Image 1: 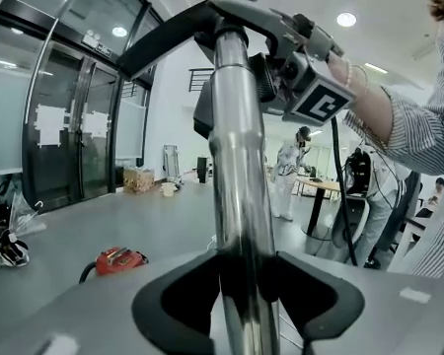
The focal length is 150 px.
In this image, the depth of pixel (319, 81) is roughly 0.11 meters.
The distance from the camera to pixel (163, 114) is 3.79 meters.
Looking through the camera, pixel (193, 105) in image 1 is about 4.41 meters away.
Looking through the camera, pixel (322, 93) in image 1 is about 0.12 meters away.
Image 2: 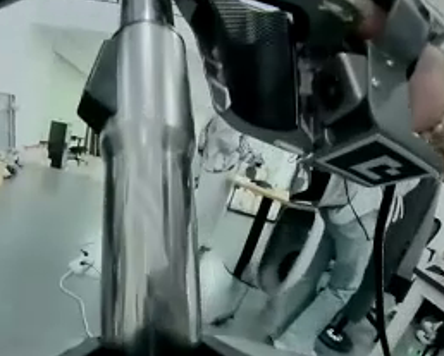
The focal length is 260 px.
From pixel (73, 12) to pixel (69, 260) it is 4.07 meters.
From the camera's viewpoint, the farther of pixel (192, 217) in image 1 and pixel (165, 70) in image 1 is pixel (165, 70) in image 1.
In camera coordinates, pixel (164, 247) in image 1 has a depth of 1.44 meters.
